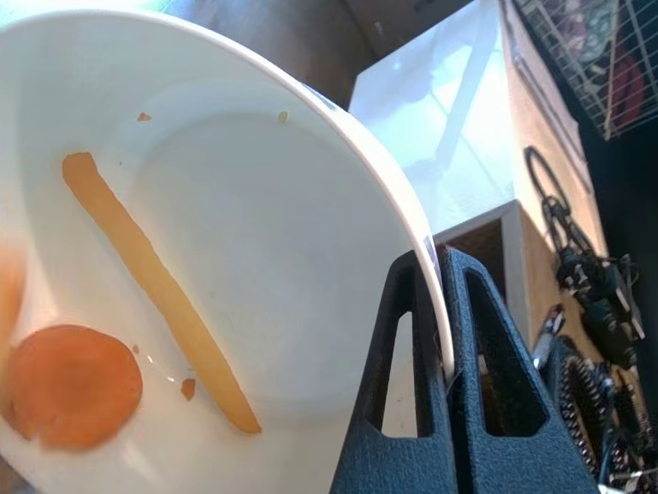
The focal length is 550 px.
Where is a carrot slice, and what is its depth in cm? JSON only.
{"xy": [70, 386], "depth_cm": 13.9}
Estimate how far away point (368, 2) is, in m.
1.109
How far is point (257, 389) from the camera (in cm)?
15.7
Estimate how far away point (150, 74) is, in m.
0.117
